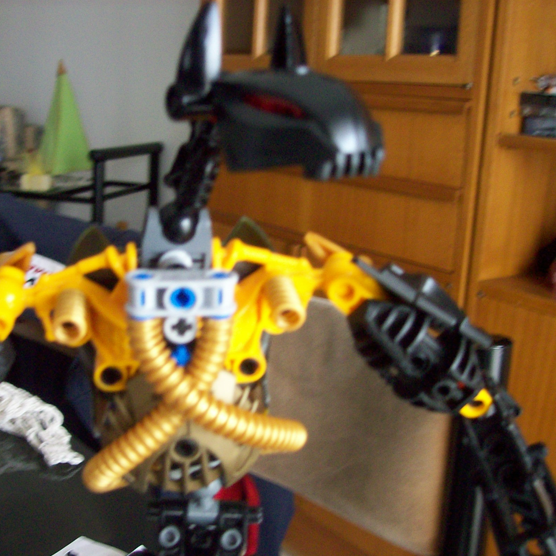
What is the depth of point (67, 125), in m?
2.49
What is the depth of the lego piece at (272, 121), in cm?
20.3
